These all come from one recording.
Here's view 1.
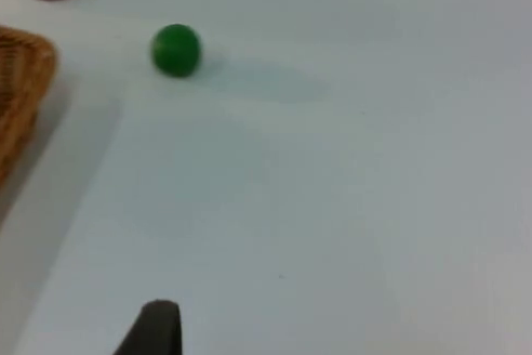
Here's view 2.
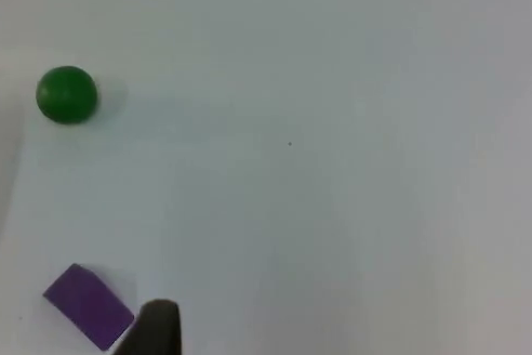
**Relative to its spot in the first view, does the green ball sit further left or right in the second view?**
Left.

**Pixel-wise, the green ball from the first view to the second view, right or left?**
Left.

